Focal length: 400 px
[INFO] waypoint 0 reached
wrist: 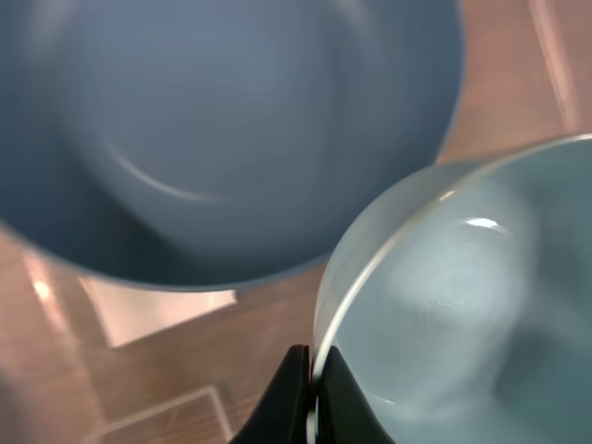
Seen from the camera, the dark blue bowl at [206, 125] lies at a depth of 0.20 m.
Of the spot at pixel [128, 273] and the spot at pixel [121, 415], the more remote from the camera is the spot at pixel [121, 415].
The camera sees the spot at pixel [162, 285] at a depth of 0.15 m.
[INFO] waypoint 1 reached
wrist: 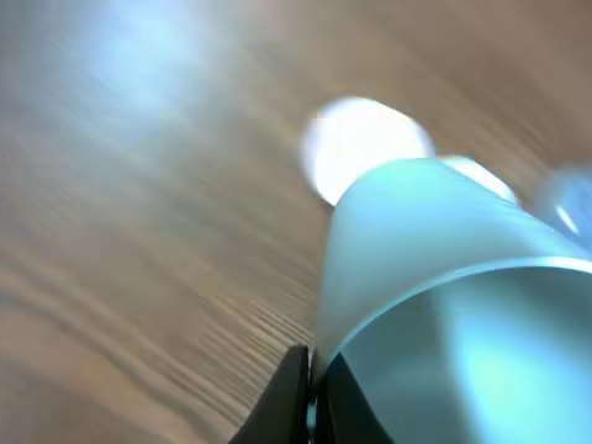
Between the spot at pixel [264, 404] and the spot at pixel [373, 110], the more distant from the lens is the spot at pixel [373, 110].
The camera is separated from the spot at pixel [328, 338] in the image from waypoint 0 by 0.08 m.
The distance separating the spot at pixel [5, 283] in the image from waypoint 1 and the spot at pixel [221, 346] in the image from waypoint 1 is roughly 0.18 m.
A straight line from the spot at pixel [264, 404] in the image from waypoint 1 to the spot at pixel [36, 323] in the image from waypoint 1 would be 0.34 m long.
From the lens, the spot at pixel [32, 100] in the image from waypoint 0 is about 0.18 m away.
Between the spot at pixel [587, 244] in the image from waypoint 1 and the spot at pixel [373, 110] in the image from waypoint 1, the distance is 0.27 m.
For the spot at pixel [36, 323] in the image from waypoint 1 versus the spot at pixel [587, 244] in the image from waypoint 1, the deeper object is the spot at pixel [587, 244] in the image from waypoint 1.
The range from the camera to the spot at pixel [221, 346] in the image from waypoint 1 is 0.35 m.
